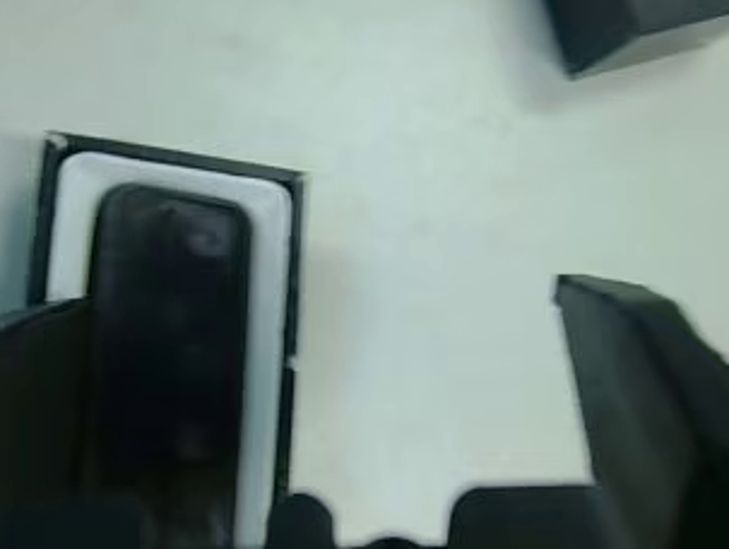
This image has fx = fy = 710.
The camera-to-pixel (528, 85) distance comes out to 0.192 meters.
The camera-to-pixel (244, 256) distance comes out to 0.134 meters.
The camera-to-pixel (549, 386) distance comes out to 0.183 meters.
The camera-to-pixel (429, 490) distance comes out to 0.166 meters.
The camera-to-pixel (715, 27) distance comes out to 0.194 meters.
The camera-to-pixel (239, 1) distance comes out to 0.164 meters.
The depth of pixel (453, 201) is 0.179 meters.
